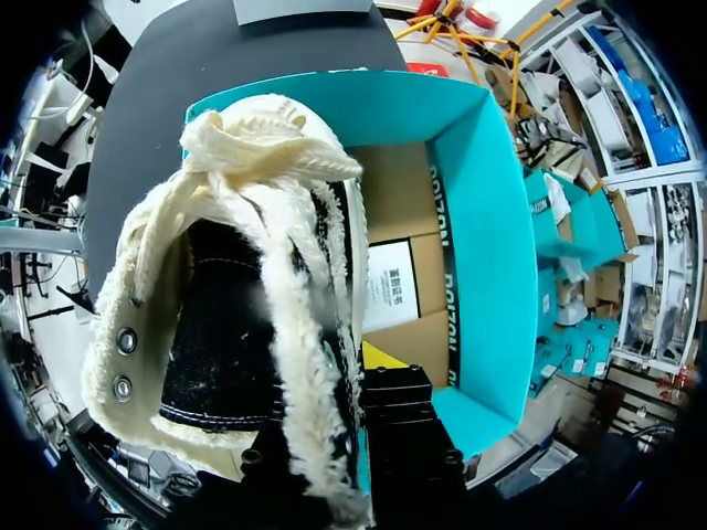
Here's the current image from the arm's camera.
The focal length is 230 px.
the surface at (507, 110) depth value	121.8 centimeters.
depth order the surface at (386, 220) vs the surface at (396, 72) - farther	The surface at (386, 220).
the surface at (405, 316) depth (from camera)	31.4 centimeters.
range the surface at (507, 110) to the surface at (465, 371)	190.1 centimeters.
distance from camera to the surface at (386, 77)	15.1 centimeters.
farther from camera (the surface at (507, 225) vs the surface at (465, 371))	The surface at (465, 371).
